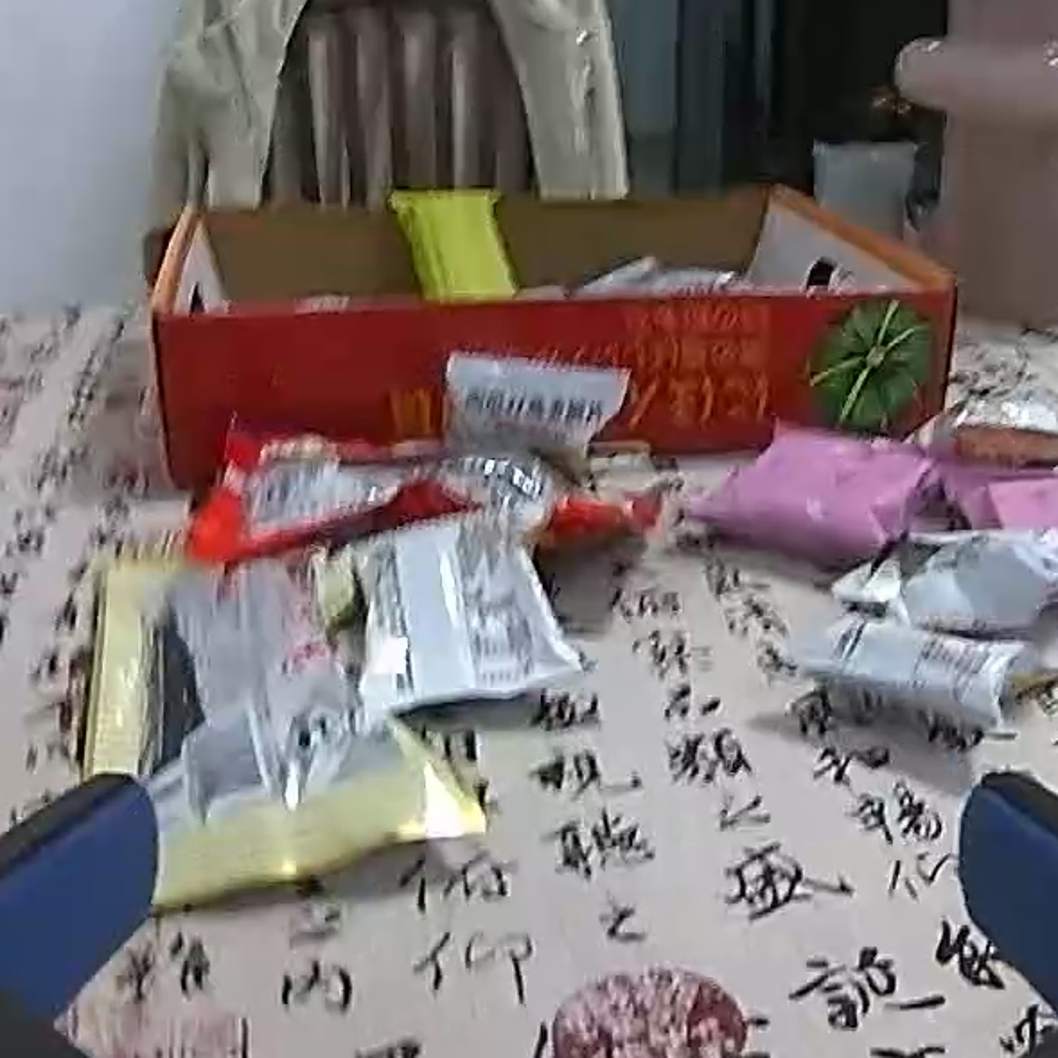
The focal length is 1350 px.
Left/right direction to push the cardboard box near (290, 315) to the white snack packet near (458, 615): right.
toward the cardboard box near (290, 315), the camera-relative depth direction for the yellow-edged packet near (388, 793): farther
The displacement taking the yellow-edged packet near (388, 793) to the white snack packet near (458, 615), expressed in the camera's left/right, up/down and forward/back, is 1.0 cm to the right, 3.0 cm up and 7.9 cm forward.
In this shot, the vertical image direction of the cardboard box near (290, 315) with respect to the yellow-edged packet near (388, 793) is up.
